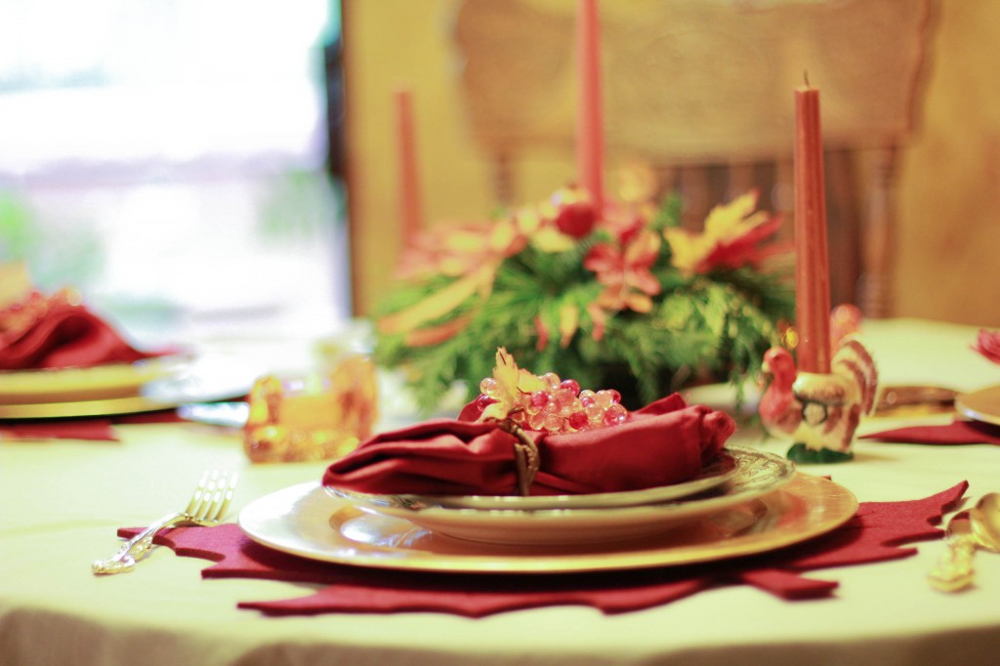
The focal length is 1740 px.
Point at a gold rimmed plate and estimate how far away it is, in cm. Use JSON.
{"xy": [444, 553], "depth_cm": 90.9}
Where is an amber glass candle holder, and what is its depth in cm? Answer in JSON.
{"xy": [312, 413], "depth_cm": 129.0}
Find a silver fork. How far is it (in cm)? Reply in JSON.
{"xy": [192, 515], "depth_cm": 103.7}
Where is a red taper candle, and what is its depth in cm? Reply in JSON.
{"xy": [811, 238], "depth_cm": 114.7}
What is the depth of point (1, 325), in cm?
156.2
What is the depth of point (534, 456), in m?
0.927
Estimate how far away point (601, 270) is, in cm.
128.8
